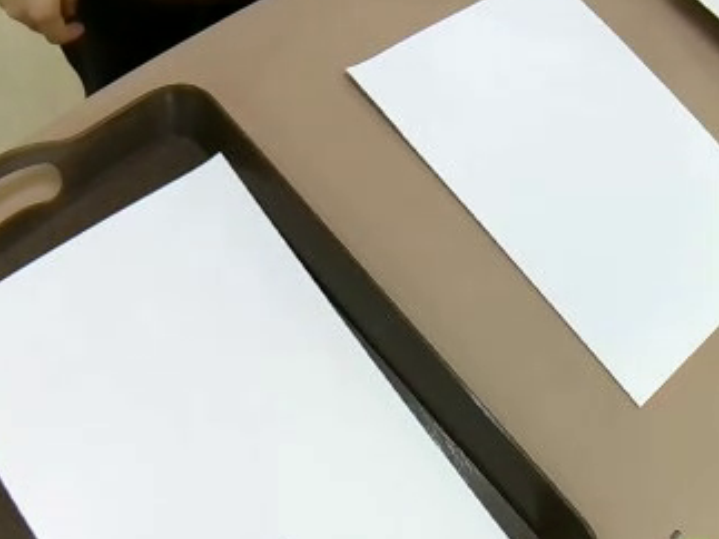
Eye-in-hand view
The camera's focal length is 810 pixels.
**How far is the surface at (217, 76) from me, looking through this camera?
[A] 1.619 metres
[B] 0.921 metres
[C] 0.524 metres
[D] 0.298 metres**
[C]

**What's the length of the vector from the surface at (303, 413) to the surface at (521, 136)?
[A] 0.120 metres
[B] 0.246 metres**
[B]

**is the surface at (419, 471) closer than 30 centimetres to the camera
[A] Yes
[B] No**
[B]

